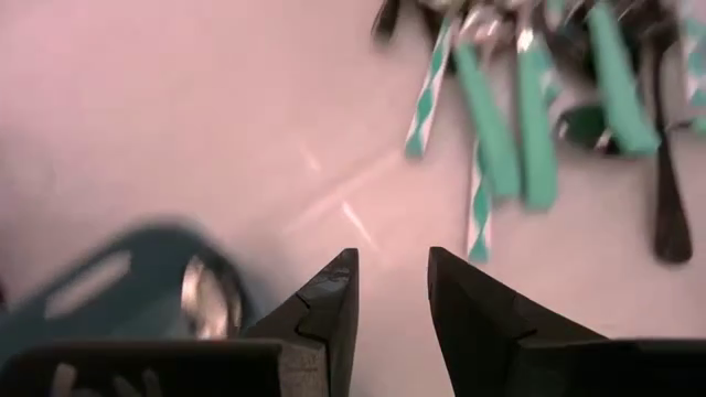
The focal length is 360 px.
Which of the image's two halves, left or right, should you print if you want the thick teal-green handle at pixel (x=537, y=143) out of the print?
left

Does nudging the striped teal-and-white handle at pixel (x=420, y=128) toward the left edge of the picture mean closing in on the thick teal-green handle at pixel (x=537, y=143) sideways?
no

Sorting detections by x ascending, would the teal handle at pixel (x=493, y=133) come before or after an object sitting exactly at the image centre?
after

